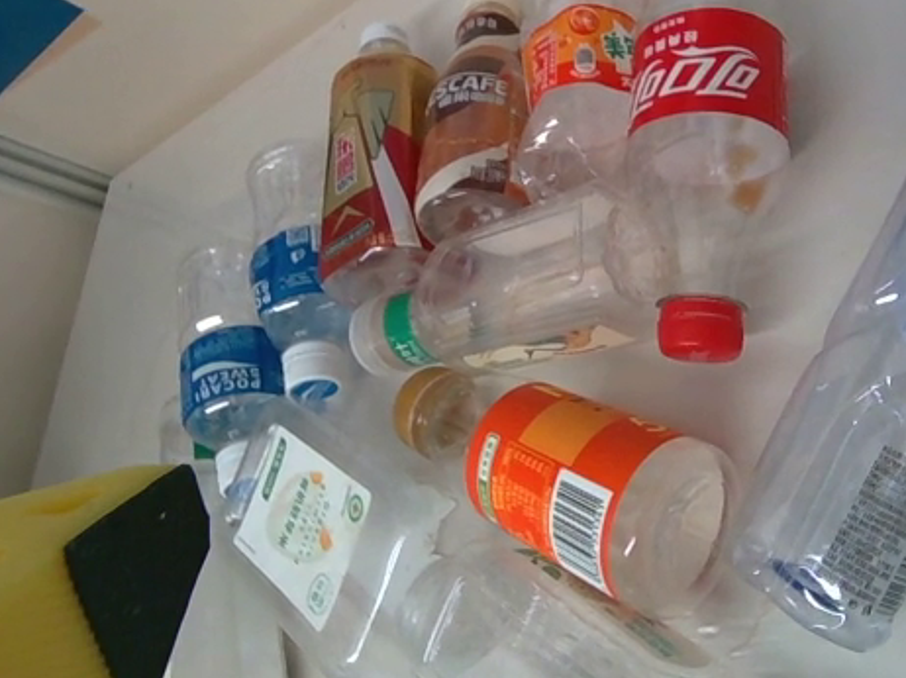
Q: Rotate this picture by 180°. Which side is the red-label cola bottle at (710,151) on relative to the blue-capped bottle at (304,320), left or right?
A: left
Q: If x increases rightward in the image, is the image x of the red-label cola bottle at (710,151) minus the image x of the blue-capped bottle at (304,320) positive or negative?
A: positive
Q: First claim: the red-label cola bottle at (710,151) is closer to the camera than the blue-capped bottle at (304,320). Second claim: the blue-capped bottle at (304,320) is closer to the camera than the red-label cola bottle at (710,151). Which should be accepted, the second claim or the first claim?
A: the first claim
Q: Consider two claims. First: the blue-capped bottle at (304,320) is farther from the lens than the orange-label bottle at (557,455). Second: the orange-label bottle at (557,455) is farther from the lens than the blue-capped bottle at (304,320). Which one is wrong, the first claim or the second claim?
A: the second claim
